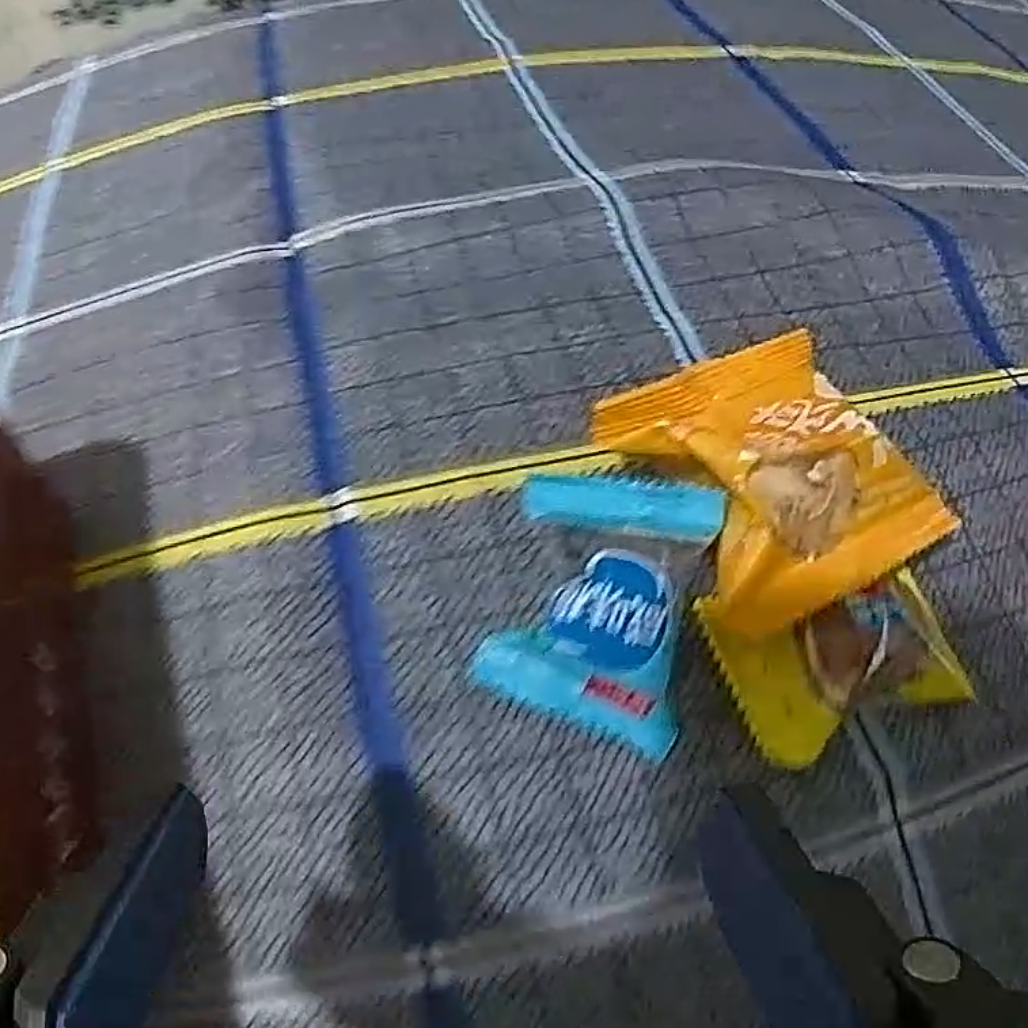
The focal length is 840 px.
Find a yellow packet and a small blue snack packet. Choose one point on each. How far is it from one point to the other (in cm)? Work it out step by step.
Yellow packet: pixel (831, 507), depth ≈ 16.2 cm
Small blue snack packet: pixel (596, 655), depth ≈ 16.0 cm
Gap in the image plane ≈ 5.9 cm
Depth gap = 16.2 − 16.0 = 0.2 cm
Total distance = √(gap in the image plane² + depth gap²) = √(5.9² + 0.2²) = 5.9 cm
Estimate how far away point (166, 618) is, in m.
0.192
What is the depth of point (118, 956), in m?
0.079
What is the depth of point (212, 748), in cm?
17.5
